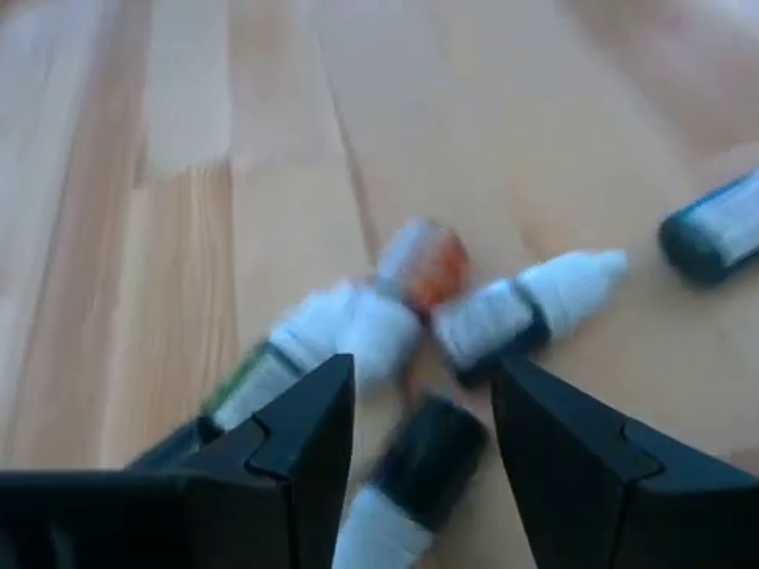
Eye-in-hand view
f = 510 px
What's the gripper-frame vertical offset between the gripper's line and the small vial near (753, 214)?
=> Up 3.3 centimeters
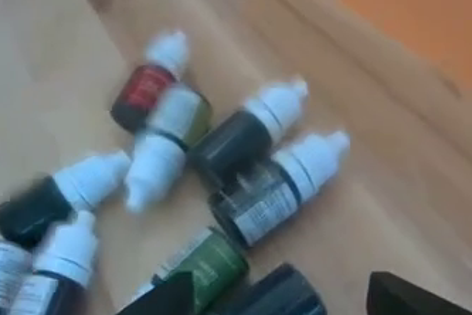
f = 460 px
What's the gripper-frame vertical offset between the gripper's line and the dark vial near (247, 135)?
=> Up 2.6 centimeters
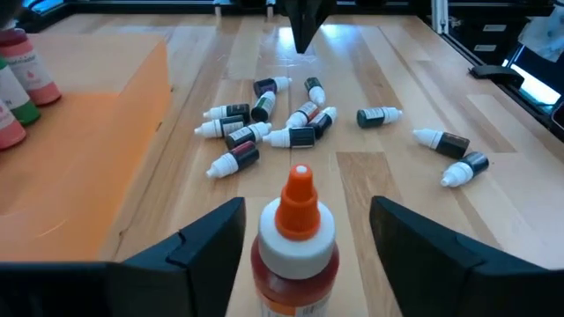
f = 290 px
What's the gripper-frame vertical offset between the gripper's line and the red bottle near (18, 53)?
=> Up 6.0 centimeters
